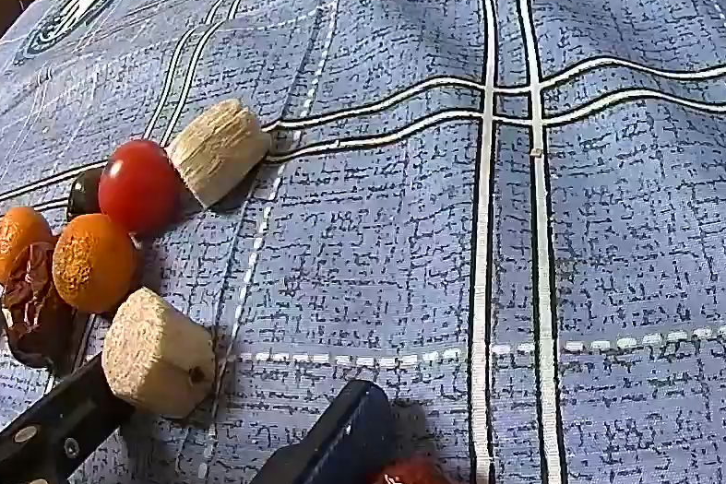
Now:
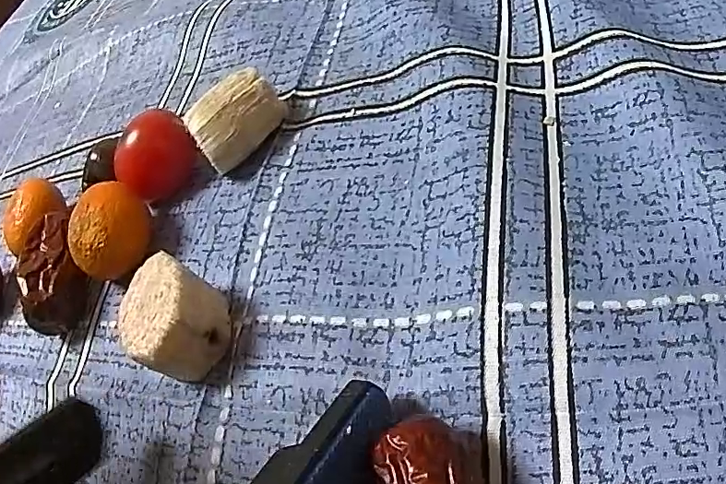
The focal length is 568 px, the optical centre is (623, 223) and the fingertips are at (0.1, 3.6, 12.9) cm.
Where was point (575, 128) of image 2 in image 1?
[562, 160]
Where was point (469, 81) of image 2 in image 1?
[455, 113]
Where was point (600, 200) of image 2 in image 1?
[588, 235]
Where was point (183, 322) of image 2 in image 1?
[166, 360]
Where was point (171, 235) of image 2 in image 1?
[154, 268]
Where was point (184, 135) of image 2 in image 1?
[168, 166]
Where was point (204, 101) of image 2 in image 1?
[188, 132]
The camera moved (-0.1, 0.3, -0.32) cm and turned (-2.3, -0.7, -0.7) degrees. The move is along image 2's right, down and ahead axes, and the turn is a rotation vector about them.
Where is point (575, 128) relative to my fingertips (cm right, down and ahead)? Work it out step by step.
Same point in image 1: (562, 160)
Lens distortion: small
With the camera's turn undone = (562, 160) rotated by (2.3, 0.7, 0.7) degrees = (570, 136)
Parallax in y = 136 - 128 = 8 px, too small to triangulate
Depth by eye ≈ 15.5 cm
Right of the camera = (x - centre x) · depth / focal length = (575 - 623) · 15.5 / 568 = -1.3 cm
Down from the camera = (y - centre y) · depth / focal length = (128 - 223) · 15.5 / 568 = -2.6 cm
From the fingertips = (right, down, depth) - fingertips = (-1.3, -2.6, 15.5) - (0.1, 3.6, 12.9) = (-1.4, -6.2, 2.6) cm
Is that point where the fingertips would close? no
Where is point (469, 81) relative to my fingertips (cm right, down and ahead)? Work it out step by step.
Same point in image 1: (455, 113)
Lens distortion: small
With the camera's turn undone = (455, 113) rotated by (2.3, 0.7, 0.7) degrees = (463, 88)
Parallax in y = 88 - 81 = 7 px, too small to triangulate
Depth by eye ≈ 16.5 cm
Right of the camera ≈ -4.7 cm
Down from the camera ≈ -4.3 cm
From the fingertips = (right, down, depth) - fingertips = (-4.7, -4.3, 16.5) - (0.1, 3.6, 12.9) = (-4.8, -7.9, 3.6) cm
Is that point where the fingertips would close? no
